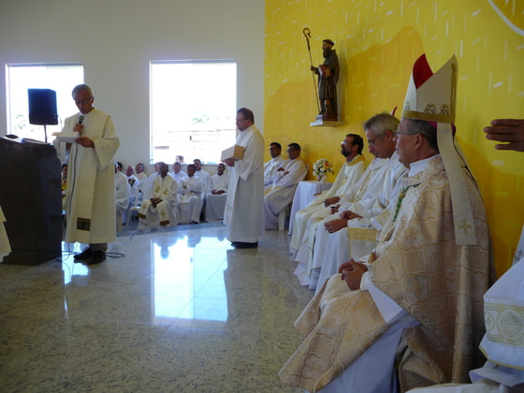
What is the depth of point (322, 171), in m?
6.094
